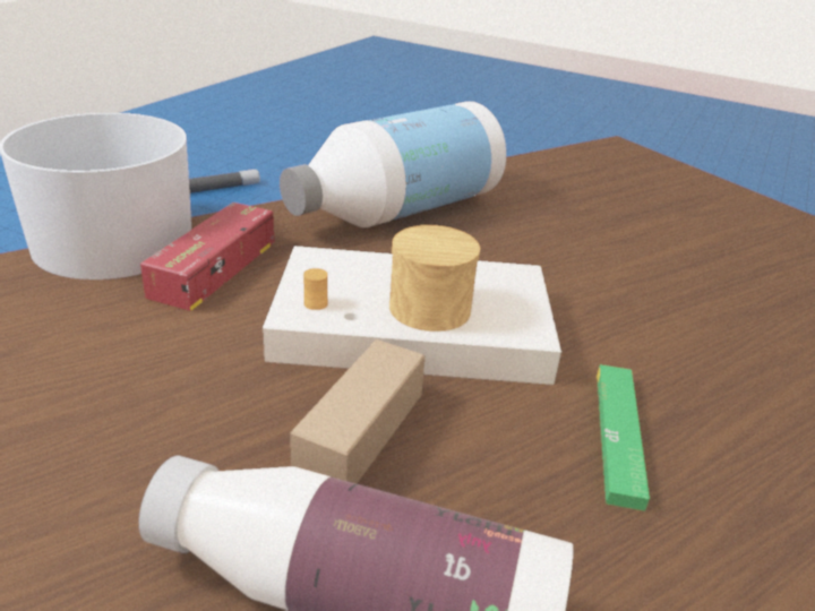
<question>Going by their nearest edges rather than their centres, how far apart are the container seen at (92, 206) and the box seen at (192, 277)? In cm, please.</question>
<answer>1.2</answer>
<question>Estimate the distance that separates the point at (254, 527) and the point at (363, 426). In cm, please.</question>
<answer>7.3</answer>
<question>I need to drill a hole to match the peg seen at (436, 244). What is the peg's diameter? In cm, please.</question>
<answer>4.3</answer>
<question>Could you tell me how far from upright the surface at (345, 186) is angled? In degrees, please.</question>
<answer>12</answer>
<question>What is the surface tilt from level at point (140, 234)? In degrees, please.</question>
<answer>87</answer>
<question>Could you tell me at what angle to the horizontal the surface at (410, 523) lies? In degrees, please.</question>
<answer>1</answer>
